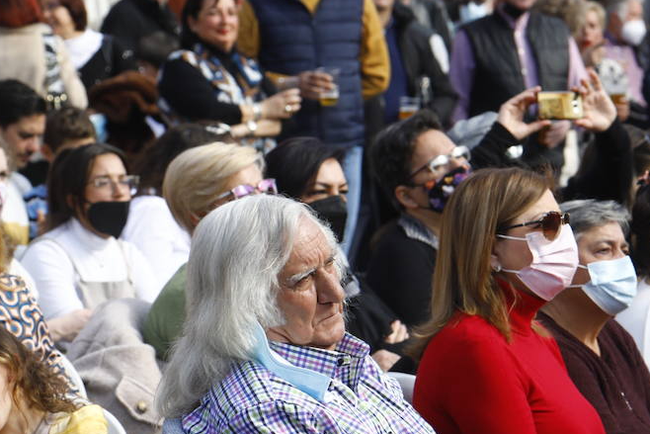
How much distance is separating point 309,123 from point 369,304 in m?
6.02

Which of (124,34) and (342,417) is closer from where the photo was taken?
(342,417)

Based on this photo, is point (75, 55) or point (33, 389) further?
point (75, 55)

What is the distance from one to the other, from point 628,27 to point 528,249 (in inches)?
742

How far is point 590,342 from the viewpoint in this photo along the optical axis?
30.6 feet

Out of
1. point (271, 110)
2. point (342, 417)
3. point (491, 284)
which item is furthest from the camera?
point (271, 110)

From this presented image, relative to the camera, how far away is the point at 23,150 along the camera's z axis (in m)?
15.4

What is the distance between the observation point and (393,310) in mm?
11303

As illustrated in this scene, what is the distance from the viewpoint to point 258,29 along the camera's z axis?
17.3m

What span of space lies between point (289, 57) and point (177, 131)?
12.9 feet

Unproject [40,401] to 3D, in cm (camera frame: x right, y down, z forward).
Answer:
(-62, 40, 840)

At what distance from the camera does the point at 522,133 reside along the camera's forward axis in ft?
40.8

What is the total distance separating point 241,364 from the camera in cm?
682

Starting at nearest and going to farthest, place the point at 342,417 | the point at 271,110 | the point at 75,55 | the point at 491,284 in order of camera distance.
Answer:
the point at 342,417, the point at 491,284, the point at 271,110, the point at 75,55

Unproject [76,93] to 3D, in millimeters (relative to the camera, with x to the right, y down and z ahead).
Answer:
(-1177, -585, 18353)

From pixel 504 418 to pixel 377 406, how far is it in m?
0.75

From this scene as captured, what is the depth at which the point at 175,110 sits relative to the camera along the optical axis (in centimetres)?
1635

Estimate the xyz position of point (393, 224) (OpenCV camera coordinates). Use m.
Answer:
(0.20, 0.02, 11.48)

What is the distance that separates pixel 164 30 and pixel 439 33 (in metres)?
3.52

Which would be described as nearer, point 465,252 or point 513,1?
point 465,252

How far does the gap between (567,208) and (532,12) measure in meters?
9.47

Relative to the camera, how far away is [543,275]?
834 cm

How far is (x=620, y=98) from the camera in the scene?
16.7 meters
